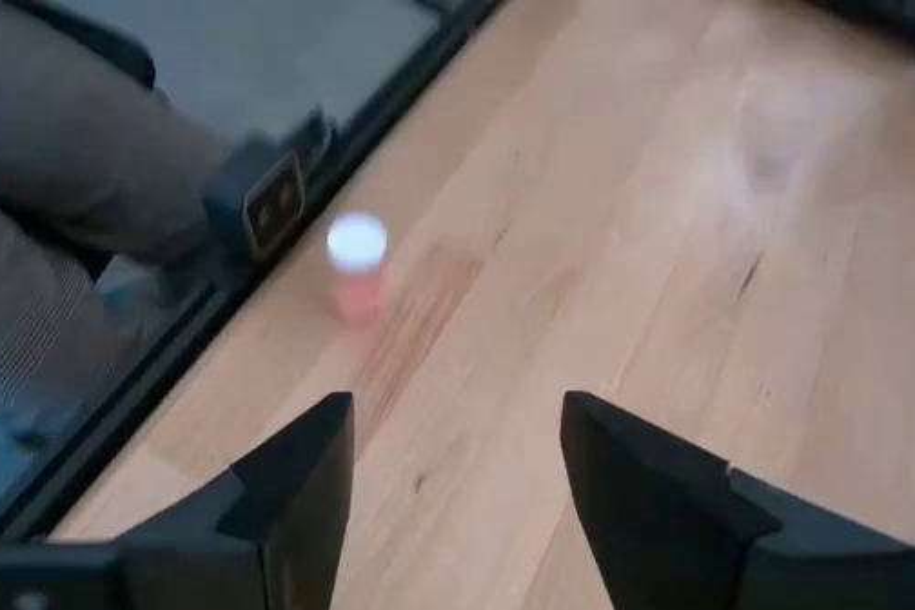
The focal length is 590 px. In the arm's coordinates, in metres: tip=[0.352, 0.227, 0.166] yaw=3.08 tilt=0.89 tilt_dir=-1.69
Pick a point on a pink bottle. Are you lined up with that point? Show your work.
Pink bottle: pixel (358, 235)
Spot straight below the gripper: (409, 563)
Offset right in the picture ~ -0.027 m
Offset up in the picture ~ 0.128 m
Picture right, in the arm's axes = (cos(yaw), sin(yaw)) = (cos(3.08), sin(3.08)) = (-0.998, 0.062)
Picture up, in the arm's axes = (-sin(yaw), cos(yaw)) = (-0.062, -0.998)
Move = offset right * picture right + offset up * picture up = -0.027 * (-0.998, 0.062) + 0.128 * (-0.062, -0.998) = (0.019, -0.129) m
Target = tip + move = (0.352, 0.227) + (0.019, -0.129) = (0.371, 0.098) m
Distance to move = sqrt(0.019**2 + (-0.129)**2) = 0.130 m
Lined up (within 0.02 m)? 0.130 >= 0.02, so no
